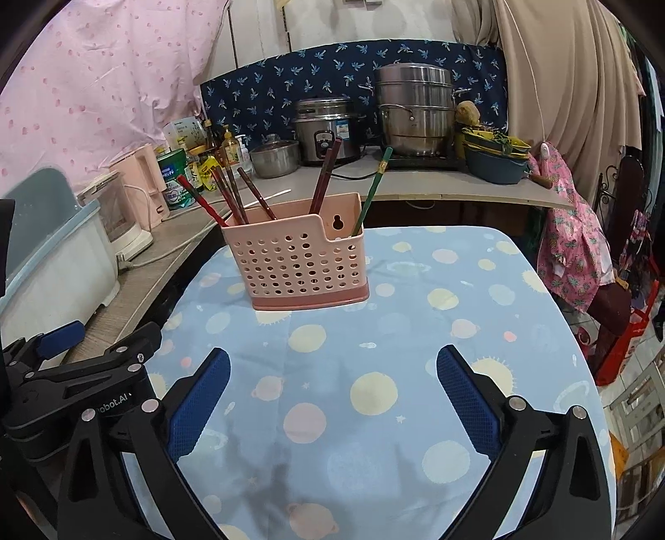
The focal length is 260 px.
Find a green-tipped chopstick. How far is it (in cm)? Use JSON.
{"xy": [389, 150], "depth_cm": 30.6}
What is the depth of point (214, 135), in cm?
93.7
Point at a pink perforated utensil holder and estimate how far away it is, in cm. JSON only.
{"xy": [299, 261], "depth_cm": 33.7}
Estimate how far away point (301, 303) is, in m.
0.381
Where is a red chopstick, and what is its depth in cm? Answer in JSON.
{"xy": [181, 179], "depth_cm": 24.8}
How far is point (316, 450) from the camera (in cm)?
22.0
